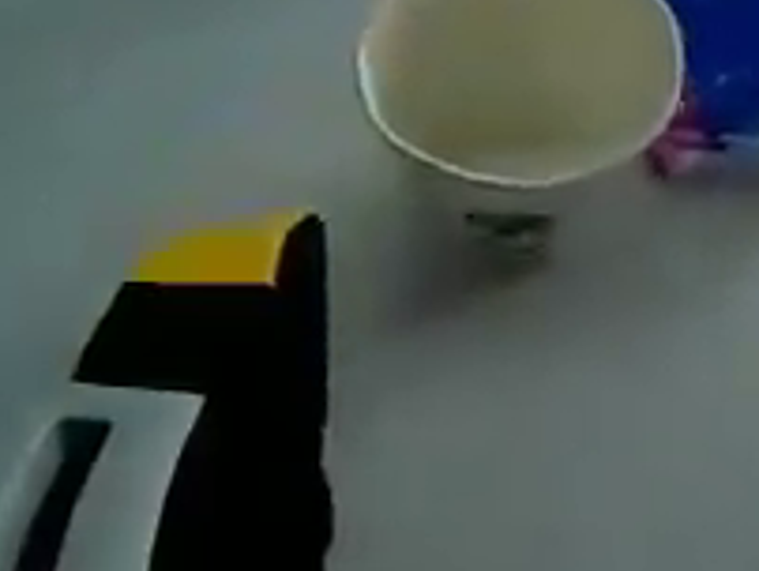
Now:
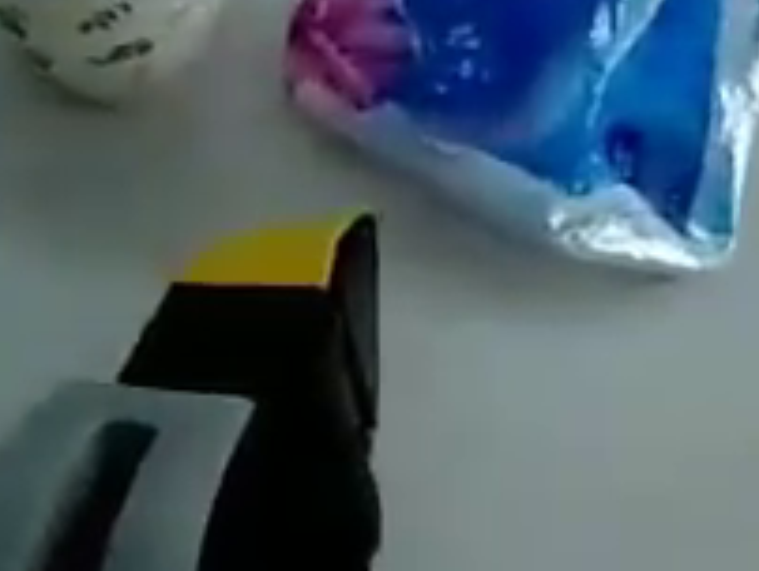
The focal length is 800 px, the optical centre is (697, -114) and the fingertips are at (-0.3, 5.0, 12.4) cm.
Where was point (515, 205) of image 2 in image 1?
out of view
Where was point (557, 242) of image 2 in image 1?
out of view
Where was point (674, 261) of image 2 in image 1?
out of view
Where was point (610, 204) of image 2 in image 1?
out of view
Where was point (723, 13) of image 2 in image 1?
out of view
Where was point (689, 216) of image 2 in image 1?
out of view
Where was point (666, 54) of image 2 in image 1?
out of view
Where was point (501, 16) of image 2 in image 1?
[743, 51]
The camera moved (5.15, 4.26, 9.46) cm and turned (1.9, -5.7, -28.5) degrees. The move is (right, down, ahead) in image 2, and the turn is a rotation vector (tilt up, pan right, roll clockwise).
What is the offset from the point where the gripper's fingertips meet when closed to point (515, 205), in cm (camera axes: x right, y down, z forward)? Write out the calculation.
Match in image 1: out of view, so can't triangulate
Depth by eye ≈ 13.3 cm
Right of the camera ≈ -3.3 cm
Down from the camera ≈ 5.7 cm
Offset = (right, down, depth) − fingertips = (-3.3, 5.7, 13.3) − (-0.3, 5.0, 12.4) = (-3.0, 0.7, 0.9) cm
Between the fingers? maybe
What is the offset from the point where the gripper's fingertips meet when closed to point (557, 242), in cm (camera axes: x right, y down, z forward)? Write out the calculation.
Match in image 1: out of view, so can't triangulate
Depth by eye ≈ 13.1 cm
Right of the camera ≈ -2.5 cm
Down from the camera ≈ 6.3 cm
Offset = (right, down, depth) − fingertips = (-2.5, 6.3, 13.1) − (-0.3, 5.0, 12.4) = (-2.2, 1.3, 0.7) cm
Between the fingers? maybe
